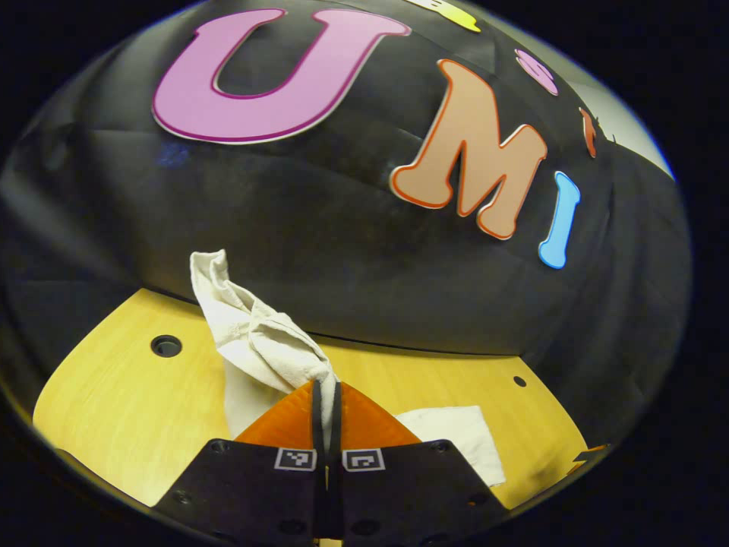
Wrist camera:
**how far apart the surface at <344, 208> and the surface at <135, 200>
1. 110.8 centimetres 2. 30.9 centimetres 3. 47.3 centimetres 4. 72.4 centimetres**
2

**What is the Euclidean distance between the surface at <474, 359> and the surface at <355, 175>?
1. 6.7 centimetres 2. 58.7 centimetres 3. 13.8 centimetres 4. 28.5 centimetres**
2

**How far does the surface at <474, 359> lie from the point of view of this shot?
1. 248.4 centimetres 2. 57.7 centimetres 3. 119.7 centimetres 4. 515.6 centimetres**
2

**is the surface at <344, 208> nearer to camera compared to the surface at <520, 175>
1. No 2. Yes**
2

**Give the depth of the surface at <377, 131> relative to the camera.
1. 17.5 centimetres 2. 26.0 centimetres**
2

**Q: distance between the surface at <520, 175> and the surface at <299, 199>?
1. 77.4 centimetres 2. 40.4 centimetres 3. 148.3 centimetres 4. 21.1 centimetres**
2

